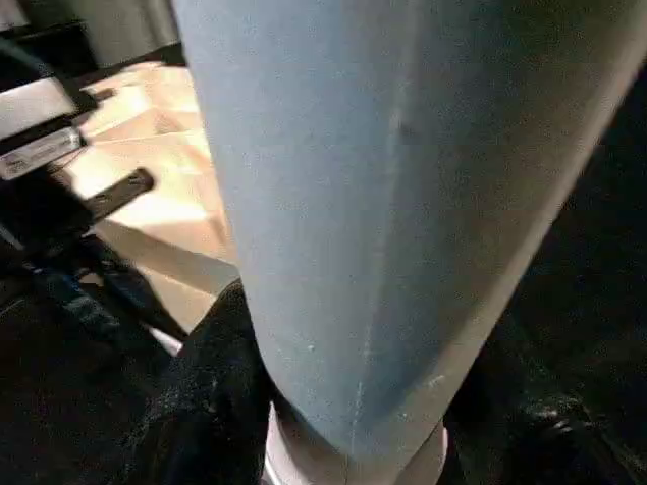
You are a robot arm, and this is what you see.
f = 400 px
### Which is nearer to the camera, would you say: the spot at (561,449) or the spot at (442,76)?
The spot at (442,76) is in front.

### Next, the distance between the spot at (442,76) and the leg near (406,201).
Best guess: 13 mm.

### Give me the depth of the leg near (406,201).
I'd say 44 mm.

